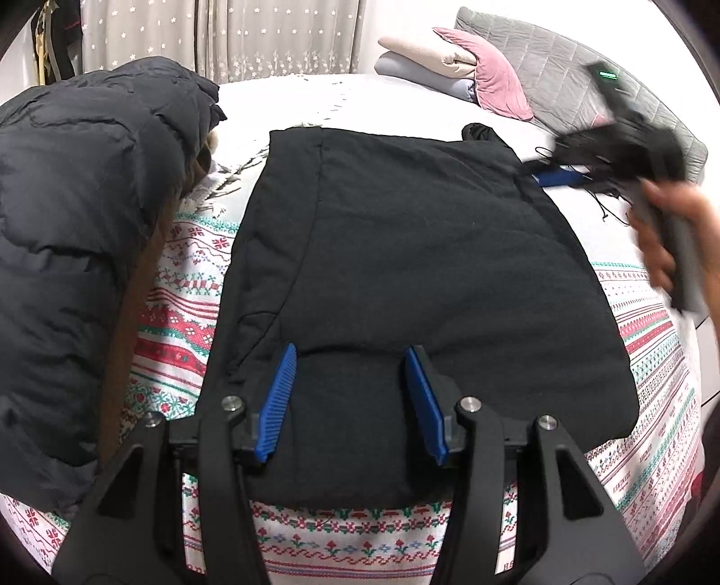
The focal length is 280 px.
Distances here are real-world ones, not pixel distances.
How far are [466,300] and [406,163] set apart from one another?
0.120 m

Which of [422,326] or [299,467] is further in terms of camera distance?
[422,326]

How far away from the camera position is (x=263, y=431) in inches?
2.67

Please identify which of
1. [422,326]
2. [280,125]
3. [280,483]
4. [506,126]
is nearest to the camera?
[280,483]

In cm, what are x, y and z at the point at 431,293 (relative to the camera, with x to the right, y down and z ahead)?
(4.4, 0.4, 14.2)

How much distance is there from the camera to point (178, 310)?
207mm

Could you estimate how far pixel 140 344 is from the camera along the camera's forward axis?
18.4cm

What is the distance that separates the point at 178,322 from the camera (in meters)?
0.199

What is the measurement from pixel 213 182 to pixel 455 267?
28.3 centimetres

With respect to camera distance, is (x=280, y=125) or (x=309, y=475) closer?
(x=309, y=475)

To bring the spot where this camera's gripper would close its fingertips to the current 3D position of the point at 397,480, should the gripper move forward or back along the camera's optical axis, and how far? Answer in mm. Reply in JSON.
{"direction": "back", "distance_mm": 38}

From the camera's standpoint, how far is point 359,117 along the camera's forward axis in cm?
48.6

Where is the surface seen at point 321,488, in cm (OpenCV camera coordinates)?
(-1.1, 8.0, 8.9)

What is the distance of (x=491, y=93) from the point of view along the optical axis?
96.2 cm

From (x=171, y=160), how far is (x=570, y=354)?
0.287 meters

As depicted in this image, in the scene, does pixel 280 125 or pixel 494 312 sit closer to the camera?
pixel 494 312

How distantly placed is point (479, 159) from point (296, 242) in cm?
17.4

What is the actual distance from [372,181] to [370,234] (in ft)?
0.169

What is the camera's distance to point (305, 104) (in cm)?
52.3

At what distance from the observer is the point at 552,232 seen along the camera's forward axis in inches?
6.86

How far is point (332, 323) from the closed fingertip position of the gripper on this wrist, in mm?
19

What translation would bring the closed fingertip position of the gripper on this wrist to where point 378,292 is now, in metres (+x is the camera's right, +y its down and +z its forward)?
(0.015, -0.032, 0.011)

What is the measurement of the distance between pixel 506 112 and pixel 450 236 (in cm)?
136.3

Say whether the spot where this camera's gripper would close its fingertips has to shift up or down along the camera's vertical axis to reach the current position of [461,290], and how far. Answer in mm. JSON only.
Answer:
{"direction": "up", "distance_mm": 33}

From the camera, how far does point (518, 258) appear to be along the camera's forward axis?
0.161 meters

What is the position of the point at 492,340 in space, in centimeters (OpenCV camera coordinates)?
(7.5, 2.8, 13.0)

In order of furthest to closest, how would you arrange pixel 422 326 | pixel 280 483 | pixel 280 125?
1. pixel 280 125
2. pixel 422 326
3. pixel 280 483
